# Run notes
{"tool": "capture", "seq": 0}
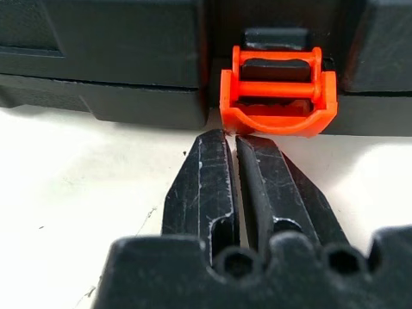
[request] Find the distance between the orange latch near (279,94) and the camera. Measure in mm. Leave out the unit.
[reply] 81
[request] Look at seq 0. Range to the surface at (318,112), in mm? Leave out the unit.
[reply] 84
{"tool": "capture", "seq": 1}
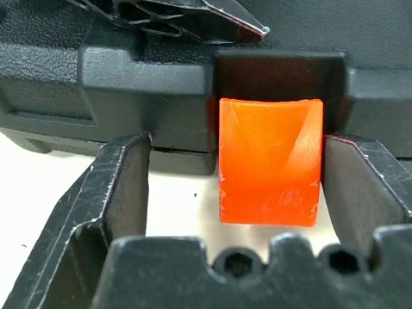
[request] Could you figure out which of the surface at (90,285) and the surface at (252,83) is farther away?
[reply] surface at (252,83)
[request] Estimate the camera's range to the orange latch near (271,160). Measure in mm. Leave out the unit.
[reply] 97
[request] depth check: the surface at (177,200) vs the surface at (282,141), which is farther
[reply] surface at (177,200)
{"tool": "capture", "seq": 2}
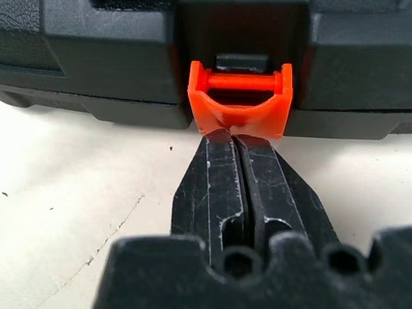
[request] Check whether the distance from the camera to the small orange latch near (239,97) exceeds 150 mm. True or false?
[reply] false
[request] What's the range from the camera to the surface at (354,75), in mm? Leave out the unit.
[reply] 90
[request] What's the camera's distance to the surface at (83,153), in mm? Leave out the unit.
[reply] 133
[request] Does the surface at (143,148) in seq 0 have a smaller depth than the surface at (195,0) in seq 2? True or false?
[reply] false
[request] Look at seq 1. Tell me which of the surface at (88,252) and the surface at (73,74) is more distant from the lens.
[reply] surface at (73,74)
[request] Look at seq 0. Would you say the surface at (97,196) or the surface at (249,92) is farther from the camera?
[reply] surface at (97,196)
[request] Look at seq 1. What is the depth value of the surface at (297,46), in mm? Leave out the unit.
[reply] 93
